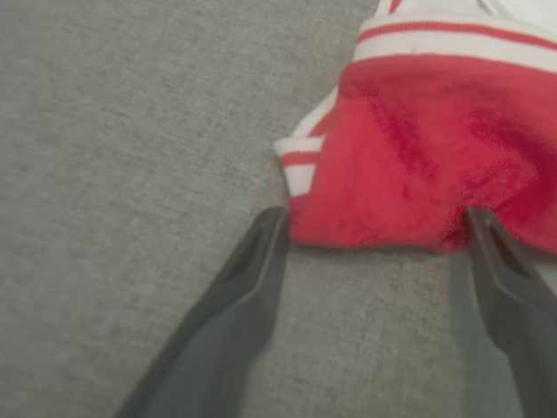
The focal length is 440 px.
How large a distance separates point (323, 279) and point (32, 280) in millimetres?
56

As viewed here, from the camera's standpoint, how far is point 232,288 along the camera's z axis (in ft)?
0.274

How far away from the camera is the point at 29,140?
0.376ft

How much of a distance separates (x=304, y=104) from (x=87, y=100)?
0.054 metres

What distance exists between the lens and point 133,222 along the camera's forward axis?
0.104 metres

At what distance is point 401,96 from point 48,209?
0.262 ft

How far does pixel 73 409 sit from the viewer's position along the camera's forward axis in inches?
3.42

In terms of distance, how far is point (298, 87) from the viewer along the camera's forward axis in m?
0.127

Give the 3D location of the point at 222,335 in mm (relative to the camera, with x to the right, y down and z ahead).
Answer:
(-8, 20, 76)

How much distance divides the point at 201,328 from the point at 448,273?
55 mm

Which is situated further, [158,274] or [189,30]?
[189,30]

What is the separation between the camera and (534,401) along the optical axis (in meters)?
0.063

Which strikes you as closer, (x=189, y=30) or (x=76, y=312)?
(x=76, y=312)

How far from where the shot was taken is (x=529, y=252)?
0.101 meters

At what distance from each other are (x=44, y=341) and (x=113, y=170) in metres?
0.037

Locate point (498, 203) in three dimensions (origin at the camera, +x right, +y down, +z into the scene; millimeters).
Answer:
(50, 0, 95)

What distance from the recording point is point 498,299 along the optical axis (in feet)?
0.248

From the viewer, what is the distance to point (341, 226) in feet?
0.314

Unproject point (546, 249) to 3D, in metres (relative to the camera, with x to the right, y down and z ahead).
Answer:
(0.061, 0.010, 0.093)
